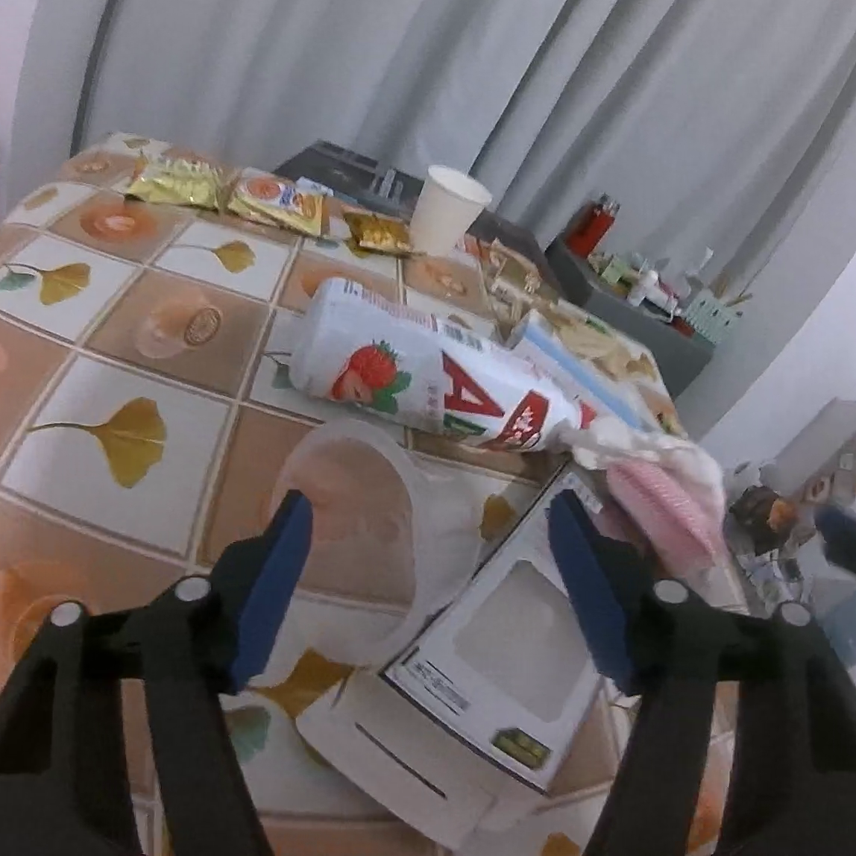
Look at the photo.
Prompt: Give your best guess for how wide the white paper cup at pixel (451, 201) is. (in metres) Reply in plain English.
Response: Close to 0.060 m.

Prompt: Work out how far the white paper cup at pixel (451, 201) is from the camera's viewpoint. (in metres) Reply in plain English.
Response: The depth is 0.421 m.

